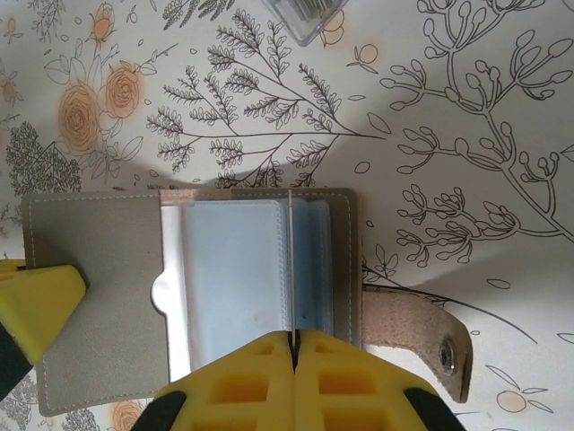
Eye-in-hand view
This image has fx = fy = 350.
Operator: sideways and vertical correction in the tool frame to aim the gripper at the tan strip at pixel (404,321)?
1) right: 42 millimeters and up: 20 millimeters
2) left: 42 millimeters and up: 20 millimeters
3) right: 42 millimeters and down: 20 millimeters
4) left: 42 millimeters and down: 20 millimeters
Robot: 3
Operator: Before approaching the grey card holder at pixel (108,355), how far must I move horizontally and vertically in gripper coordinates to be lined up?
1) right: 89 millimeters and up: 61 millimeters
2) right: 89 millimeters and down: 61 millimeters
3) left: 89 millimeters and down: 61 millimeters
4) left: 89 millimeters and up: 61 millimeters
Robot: 3
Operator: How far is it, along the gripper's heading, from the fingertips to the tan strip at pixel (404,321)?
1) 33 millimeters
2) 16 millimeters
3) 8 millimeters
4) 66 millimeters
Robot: 1
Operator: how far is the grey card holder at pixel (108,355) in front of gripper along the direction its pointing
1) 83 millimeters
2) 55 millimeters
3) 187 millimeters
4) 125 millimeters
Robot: 2
